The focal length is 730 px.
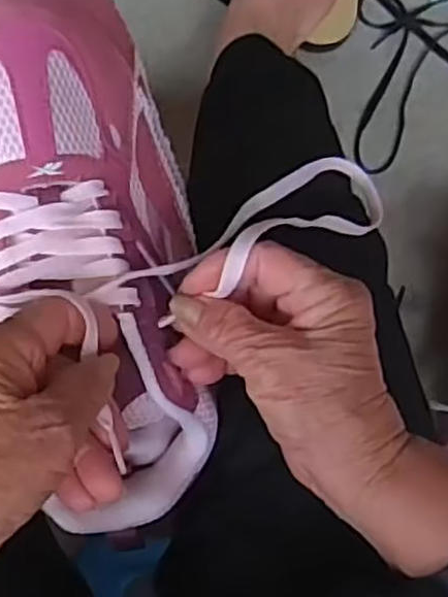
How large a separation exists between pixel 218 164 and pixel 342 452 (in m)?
0.327

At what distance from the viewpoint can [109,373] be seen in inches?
11.85

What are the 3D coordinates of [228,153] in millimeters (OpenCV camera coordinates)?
(2, -108, 567)

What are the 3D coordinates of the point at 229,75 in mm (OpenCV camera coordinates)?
(3, -183, 632)

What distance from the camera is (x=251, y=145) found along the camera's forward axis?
564 mm

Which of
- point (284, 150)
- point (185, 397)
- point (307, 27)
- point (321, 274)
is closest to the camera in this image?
point (321, 274)

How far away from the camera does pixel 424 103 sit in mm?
747

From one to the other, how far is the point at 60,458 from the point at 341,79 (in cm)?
58.7

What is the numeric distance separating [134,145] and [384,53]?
0.462m

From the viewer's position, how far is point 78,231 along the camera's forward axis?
1.079ft

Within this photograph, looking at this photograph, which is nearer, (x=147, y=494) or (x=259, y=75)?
(x=147, y=494)

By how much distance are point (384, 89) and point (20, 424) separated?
602 millimetres

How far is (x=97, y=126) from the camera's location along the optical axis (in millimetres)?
347

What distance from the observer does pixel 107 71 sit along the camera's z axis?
0.355 meters

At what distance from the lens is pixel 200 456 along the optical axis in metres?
0.358

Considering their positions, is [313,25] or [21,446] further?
[313,25]

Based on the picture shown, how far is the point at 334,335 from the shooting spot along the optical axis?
0.950ft

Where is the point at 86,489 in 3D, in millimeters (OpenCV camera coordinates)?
(-57, 79, 291)

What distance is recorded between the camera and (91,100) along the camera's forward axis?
0.347m

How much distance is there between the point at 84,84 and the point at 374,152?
0.458m

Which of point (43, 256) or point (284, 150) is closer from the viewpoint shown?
point (43, 256)

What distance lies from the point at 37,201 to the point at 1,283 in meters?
0.040

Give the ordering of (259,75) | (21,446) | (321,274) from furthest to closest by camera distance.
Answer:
(259,75) → (321,274) → (21,446)
